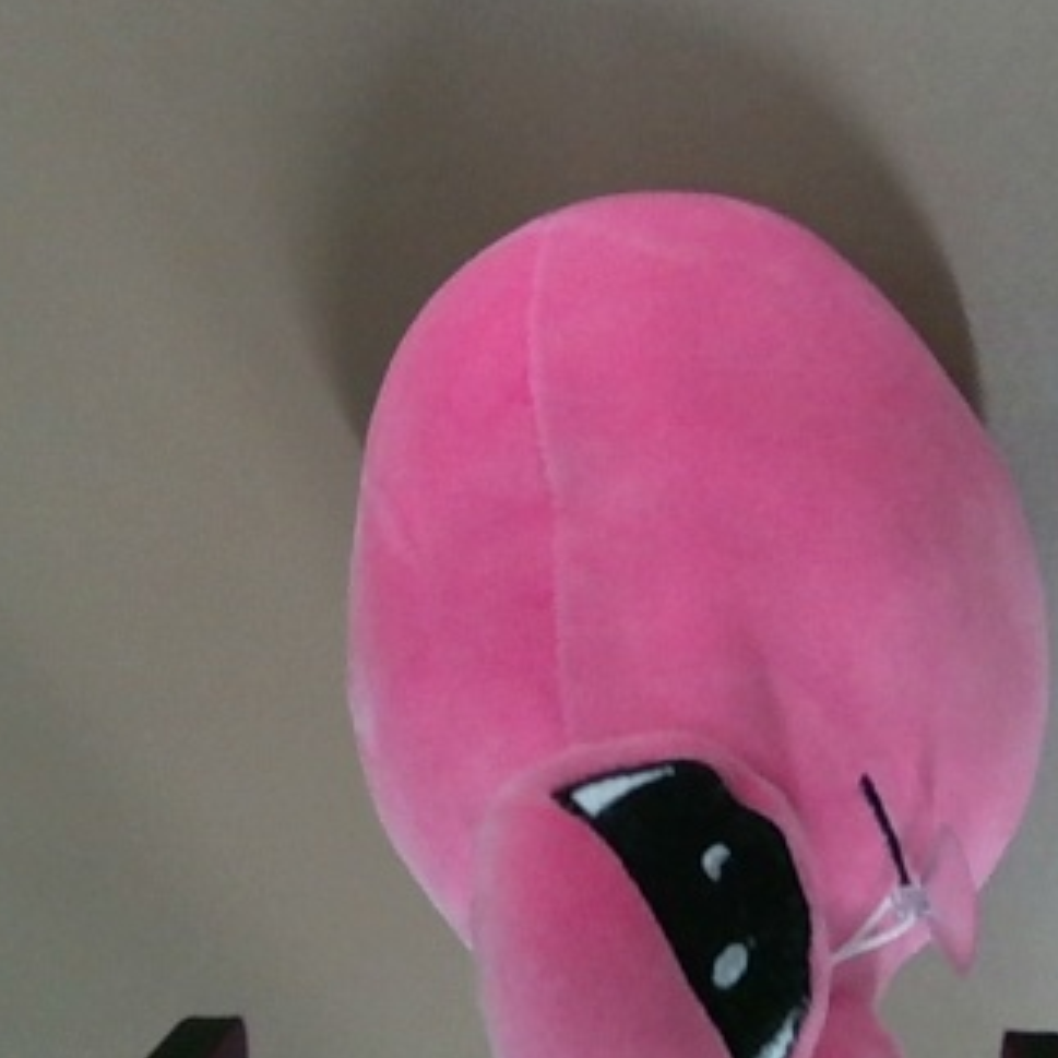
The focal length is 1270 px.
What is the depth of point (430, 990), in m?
0.472
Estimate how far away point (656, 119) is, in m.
0.265
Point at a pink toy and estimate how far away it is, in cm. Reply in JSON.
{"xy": [699, 597], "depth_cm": 19.3}
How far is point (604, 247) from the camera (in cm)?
22.3
